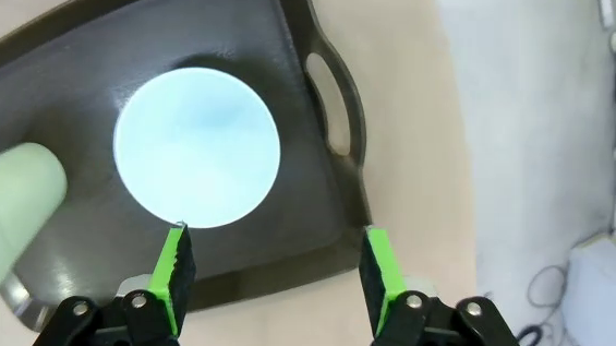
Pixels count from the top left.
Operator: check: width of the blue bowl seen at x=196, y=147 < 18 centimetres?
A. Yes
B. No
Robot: A. Yes
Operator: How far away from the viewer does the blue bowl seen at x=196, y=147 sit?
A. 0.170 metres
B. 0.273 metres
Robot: B. 0.273 metres
